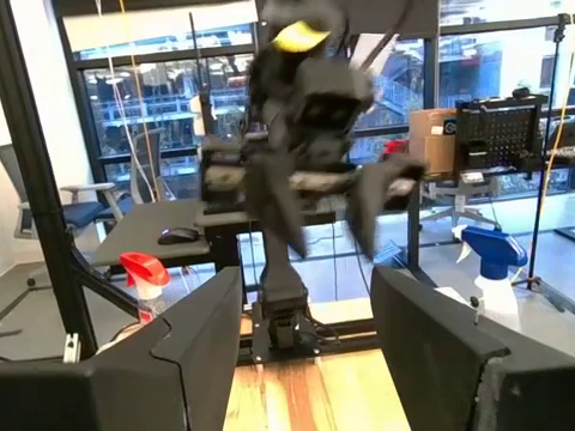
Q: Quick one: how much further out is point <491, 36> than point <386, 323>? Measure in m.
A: About 3.46 m
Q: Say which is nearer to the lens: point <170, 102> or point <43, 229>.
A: Point <43, 229>
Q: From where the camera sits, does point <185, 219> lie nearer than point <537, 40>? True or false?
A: True
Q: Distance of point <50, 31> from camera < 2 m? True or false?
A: False
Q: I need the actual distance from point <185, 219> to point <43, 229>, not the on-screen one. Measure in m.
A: About 0.76 m
